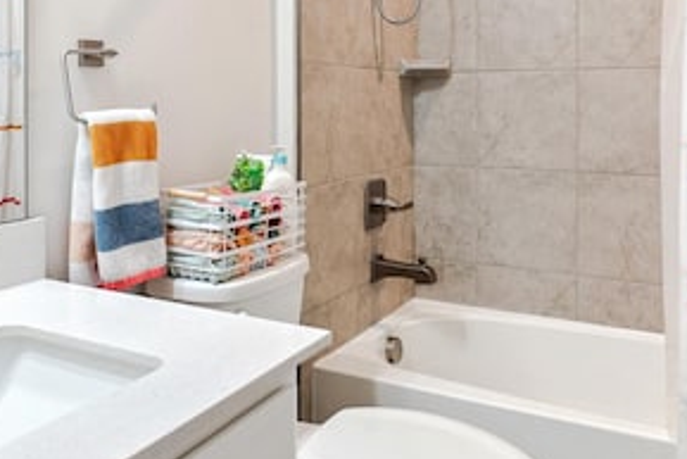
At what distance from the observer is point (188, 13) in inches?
58.9

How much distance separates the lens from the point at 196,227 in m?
1.32

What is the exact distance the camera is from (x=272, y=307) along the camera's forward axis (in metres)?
1.44

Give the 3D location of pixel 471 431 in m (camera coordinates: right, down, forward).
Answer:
(0.27, 0.41, 1.48)

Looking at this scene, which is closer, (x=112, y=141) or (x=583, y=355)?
(x=112, y=141)

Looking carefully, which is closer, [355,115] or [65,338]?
[65,338]

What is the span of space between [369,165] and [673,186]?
3.22 ft

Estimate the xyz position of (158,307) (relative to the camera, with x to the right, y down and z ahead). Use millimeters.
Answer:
(-277, 111, 1050)

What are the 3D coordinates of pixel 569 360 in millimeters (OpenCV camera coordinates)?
(739, 413, 2264)

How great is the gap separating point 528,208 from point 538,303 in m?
0.33

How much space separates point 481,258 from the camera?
2.46m

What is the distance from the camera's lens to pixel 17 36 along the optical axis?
114 centimetres

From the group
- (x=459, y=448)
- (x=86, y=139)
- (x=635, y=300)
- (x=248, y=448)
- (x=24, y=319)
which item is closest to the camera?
(x=248, y=448)

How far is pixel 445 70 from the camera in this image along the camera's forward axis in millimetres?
2370

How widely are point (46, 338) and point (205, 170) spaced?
0.73 meters

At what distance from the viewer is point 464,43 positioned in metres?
2.37

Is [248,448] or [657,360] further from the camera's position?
[657,360]

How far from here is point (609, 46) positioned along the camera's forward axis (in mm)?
2131

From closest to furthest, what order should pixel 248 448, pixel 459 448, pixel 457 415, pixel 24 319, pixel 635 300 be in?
pixel 248 448 < pixel 24 319 < pixel 459 448 < pixel 457 415 < pixel 635 300

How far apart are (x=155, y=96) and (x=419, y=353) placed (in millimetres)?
1319

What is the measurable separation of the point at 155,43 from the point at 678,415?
4.54ft

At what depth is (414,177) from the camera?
2.54m

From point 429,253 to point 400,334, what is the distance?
15.1 inches
